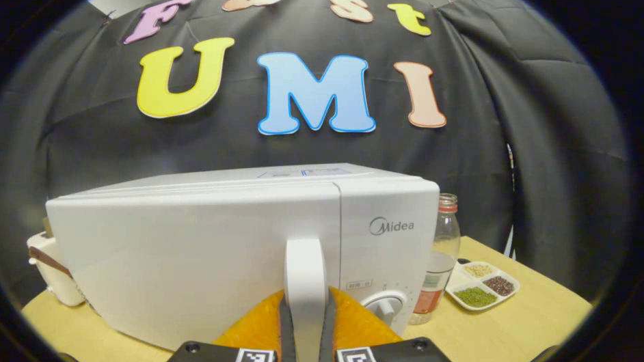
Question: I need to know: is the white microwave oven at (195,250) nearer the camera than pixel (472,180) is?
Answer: yes

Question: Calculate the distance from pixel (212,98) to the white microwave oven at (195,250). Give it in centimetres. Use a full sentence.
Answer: A string stretched from pixel (212,98) to the white microwave oven at (195,250) would measure 58.7 cm.

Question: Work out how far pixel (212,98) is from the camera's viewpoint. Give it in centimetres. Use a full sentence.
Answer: Pixel (212,98) is at a depth of 55.2 cm.

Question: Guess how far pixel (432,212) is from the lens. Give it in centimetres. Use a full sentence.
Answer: Pixel (432,212) is at a depth of 15.4 cm.

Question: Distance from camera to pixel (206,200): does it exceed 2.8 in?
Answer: yes

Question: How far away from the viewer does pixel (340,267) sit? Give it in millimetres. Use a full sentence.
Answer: The range from the camera to pixel (340,267) is 148 mm.

